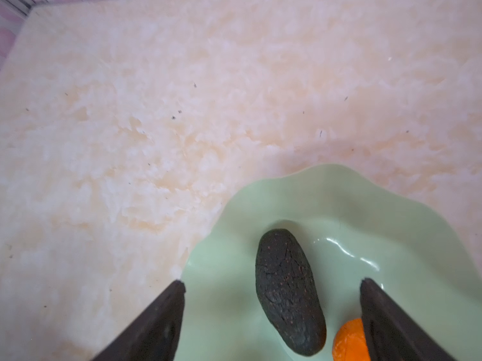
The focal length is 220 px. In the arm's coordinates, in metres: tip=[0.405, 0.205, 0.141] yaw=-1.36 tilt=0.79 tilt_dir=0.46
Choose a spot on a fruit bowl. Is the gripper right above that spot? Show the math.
Fruit bowl: pixel (365, 231)
Going straight down, the gripper lands at: (293, 267)
Gap right in the picture ≈ 0.060 m
Gap up in the picture ≈ 0.025 m
Picture right, in the arm's axes = (cos(yaw), sin(yaw)) = (cos(-1.36), sin(-1.36)) = (0.209, -0.978)
Picture up, in the arm's axes = (-sin(yaw), cos(yaw)) = (0.978, 0.209)
Move = gap right * picture right + gap up * picture up = 0.060 * (0.209, -0.978) + 0.025 * (0.978, 0.209) = (0.037, -0.053) m
Goal = tip + move = (0.405, 0.205) + (0.037, -0.053) = (0.442, 0.152) m
Distance to move = sqrt(0.037^2 + (-0.053)^2) = 0.065 m
Lined up (within 0.02 m)? 0.065 >= 0.02, so no
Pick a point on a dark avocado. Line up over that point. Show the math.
Dark avocado: pixel (283, 274)
Going straight down, the gripper lands at: (293, 267)
Gap right in the picture ≈ -0.007 m
Gap up in the picture ≈ -0.006 m
Picture right, in the arm's axes = (cos(yaw), sin(yaw)) = (cos(-1.36), sin(-1.36)) = (0.209, -0.978)
Picture up, in the arm's axes = (-sin(yaw), cos(yaw)) = (0.978, 0.209)
Move = gap right * picture right + gap up * picture up = -0.007 * (0.209, -0.978) + (-0.006) * (0.978, 0.209) = (-0.007, 0.006) m
Goal = tip + move = (0.405, 0.205) + (-0.007, 0.006) = (0.398, 0.211) m
Distance to move = sqrt((-0.007)^2 + 0.006^2) = 0.009 m
Lined up to begin with (within 0.02 m)? 0.009 < 0.02, so yes
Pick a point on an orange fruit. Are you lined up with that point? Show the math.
Orange fruit: pixel (346, 344)
Going straight down, the gripper lands at: (293, 267)
Gap right in the picture ≈ 0.036 m
Gap up in the picture ≈ -0.051 m
Picture right, in the arm's axes = (cos(yaw), sin(yaw)) = (cos(-1.36), sin(-1.36)) = (0.209, -0.978)
Picture up, in the arm's axes = (-sin(yaw), cos(yaw)) = (0.978, 0.209)
Move = gap right * picture right + gap up * picture up = 0.036 * (0.209, -0.978) + (-0.051) * (0.978, 0.209) = (-0.042, -0.046) m
Goal = tip + move = (0.405, 0.205) + (-0.042, -0.046) = (0.363, 0.159) m
Distance to move = sqrt((-0.042)^2 + (-0.046)^2) = 0.062 m
Lined up (within 0.02 m)? 0.062 >= 0.02, so no
